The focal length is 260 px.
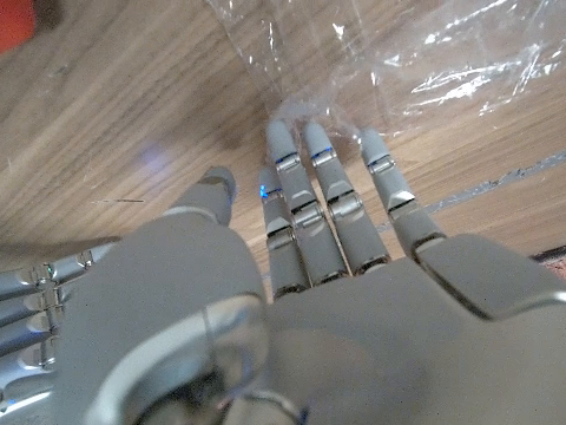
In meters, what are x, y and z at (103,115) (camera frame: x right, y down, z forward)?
(-0.100, -0.050, 0.157)

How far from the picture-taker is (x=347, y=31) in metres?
0.13

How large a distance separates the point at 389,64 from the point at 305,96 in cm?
4.9

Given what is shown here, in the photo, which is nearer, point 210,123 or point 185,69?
point 185,69

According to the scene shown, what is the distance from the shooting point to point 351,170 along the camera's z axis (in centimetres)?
20.8

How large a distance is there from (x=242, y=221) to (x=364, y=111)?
0.14 meters

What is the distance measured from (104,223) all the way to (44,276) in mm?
53

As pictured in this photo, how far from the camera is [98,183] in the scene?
0.20m

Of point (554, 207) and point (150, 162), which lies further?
point (554, 207)

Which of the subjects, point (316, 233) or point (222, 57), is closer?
point (316, 233)

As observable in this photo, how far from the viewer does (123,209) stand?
22.1cm

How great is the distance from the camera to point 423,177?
0.22m

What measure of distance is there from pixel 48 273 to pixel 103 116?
0.14m

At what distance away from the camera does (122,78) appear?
14.2 centimetres

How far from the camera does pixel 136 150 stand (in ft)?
0.58

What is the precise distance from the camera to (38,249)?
10.02 inches

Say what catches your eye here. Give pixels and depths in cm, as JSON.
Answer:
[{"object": "plastic wrap", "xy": [426, 59], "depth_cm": 14.4}]

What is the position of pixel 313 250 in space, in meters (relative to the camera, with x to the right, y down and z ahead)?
(0.013, 0.015, 0.108)
